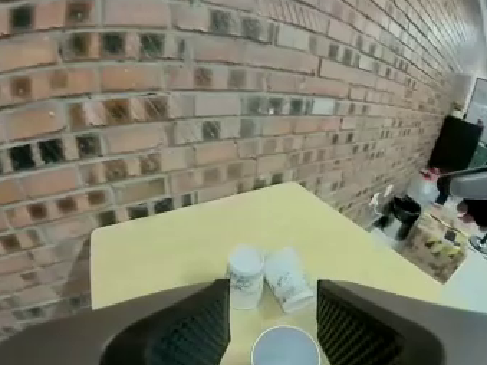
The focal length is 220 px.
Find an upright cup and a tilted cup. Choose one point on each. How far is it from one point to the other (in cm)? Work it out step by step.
Upright cup: pixel (247, 276), depth ≈ 29.5 cm
Tilted cup: pixel (285, 282), depth ≈ 31.8 cm
Offset in the image plane ≈ 5.9 cm
Depth offset = 31.8 − 29.5 = 2.3 cm
Straight-line distance = √(offset in the image plane² + depth offset²) = √(5.9² + 2.3²) = 6.3 cm
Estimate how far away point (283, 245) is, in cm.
46.9
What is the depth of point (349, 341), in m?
0.067
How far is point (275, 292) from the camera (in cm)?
32.4
